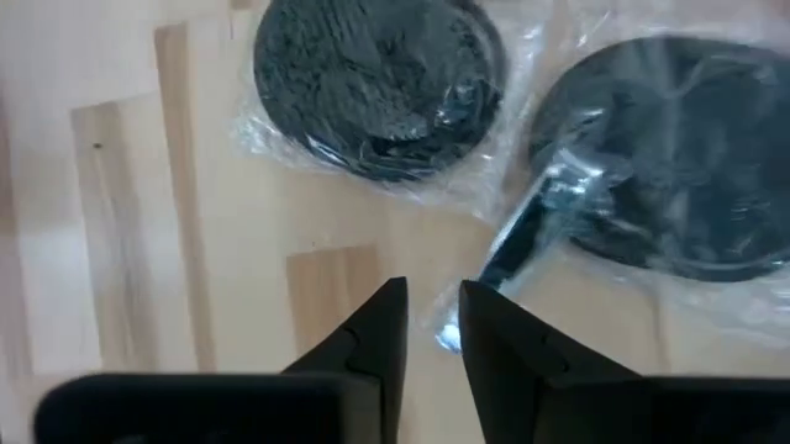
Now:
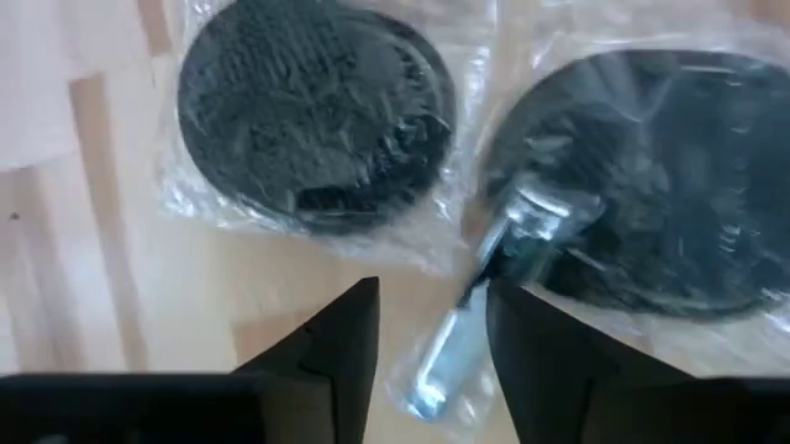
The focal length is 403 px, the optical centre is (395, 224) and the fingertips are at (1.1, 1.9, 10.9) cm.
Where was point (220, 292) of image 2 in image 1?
[280, 228]
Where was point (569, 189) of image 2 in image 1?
[602, 152]
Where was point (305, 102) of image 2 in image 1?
[371, 62]
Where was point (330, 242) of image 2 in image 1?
[385, 186]
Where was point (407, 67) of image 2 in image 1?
[467, 36]
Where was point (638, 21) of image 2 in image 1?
[678, 12]
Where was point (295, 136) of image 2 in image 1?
[360, 91]
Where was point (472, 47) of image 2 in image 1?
[526, 23]
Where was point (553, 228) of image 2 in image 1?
[585, 186]
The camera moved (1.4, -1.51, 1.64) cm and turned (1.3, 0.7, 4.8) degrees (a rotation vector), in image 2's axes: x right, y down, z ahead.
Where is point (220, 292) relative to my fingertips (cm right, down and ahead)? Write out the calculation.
In image 1: (280, 228)
Lens distortion: small
Corrected for the turn = (280, 228) rotated by (-1.3, -0.7, -4.8) degrees = (276, 247)
Shift in x = 276 - 220 = 56 px
Pixels from centre = 276 - 395 = -119 px
Depth = (focal length * move right - pixels from centre * move ahead) / shift = (403 * 1.4 - (-119) * 1.64) / 56 = (564.2 - (-195.16)) / 56 = 759.36 / 56 = 13.6 cm
Right of the camera = (x - centre x) * depth / focal length = (220 - 395) * 13.6 / 403 = -5.9 cm
Down from the camera = (y - centre y) * depth / focal length = (292 - 224) * 13.6 / 403 = 2.3 cm
Offset = (right, down, depth) - fingertips = (-5.9, 2.3, 13.6) - (1.1, 1.9, 10.9) = (-7.0, 0.4, 2.7) cm
Between the fingers? no
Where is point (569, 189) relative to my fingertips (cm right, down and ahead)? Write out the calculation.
In image 1: (602, 152)
Lens distortion: small
Corrected for the turn = (602, 152) rotated by (-1.3, -0.7, -4.8) degrees = (589, 145)
Shift in y = 145 - 189 = -44 px
Pixels from centre = 145 - 224 = -79 px
Depth = (focal length * move down - pixels from centre * move ahead) / shift = (403 * (-1.51) - (-79) * 1.64) / (-44) = (-608.53 - (-129.56)) / (-44) = -478.97 / (-44) = 10.9 cm
Right of the camera = (x - centre x) * depth / focal length = (569 - 395) * 10.9 / 403 = 4.7 cm
Down from the camera = (y - centre y) * depth / focal length = (189 - 224) * 10.9 / 403 = -0.9 cm
Offset = (right, down, depth) - fingertips = (4.7, -0.9, 10.9) - (1.1, 1.9, 10.9) = (3.6, -2.8, 0.0) cm
Between the fingers? no
